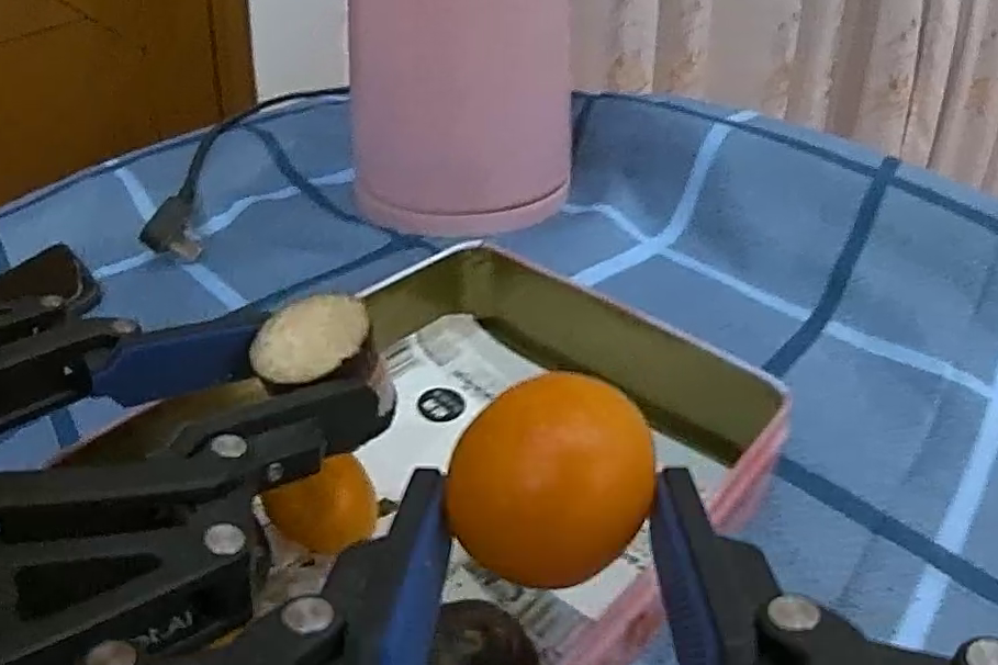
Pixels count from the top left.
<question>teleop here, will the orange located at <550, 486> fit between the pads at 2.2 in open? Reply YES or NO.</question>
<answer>YES</answer>
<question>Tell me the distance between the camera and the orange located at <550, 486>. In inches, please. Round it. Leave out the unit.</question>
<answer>4</answer>
